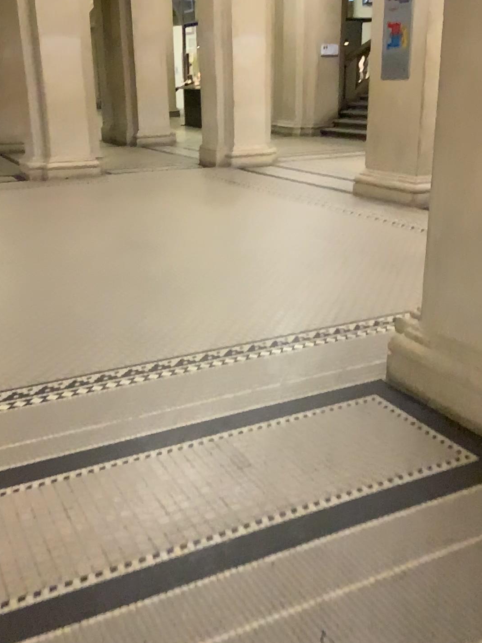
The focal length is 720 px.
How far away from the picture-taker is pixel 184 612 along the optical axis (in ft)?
5.72

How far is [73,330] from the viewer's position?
3716 millimetres

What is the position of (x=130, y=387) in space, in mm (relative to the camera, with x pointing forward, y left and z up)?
(3047, 471, -281)

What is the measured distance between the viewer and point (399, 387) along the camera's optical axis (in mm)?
3006

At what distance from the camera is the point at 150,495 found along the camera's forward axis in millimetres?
2250

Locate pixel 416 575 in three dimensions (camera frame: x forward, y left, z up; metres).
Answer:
(1.87, -0.46, -0.67)

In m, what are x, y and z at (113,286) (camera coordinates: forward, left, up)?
(4.44, 0.79, 0.22)

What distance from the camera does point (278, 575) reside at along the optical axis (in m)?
1.87

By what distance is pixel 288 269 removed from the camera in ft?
15.6

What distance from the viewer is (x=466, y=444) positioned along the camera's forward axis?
2.56m

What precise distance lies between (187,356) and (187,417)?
631 mm

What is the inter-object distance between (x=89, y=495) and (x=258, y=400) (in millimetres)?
893

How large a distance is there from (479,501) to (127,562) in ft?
3.53

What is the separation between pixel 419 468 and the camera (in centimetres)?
240

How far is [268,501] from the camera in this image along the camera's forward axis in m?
2.21

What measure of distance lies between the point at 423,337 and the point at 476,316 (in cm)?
31

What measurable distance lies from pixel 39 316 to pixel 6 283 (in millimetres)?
750

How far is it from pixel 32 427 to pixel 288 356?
1223mm
